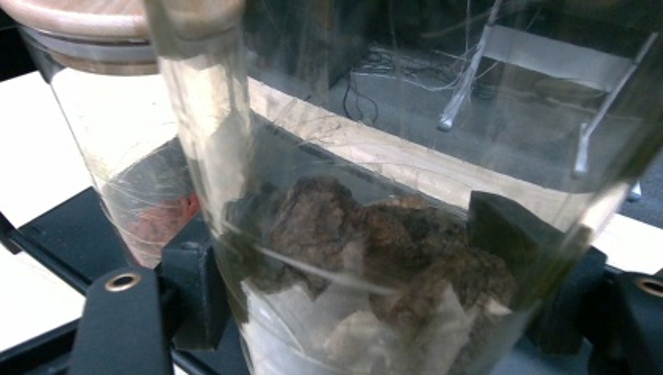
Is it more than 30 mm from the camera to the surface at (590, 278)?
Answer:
Yes
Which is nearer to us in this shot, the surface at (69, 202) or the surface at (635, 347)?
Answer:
The surface at (635, 347) is closer.
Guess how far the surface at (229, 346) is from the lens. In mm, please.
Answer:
That's 178 mm.
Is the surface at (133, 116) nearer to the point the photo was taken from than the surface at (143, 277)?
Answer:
No
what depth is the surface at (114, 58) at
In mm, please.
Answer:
Its depth is about 93 mm.
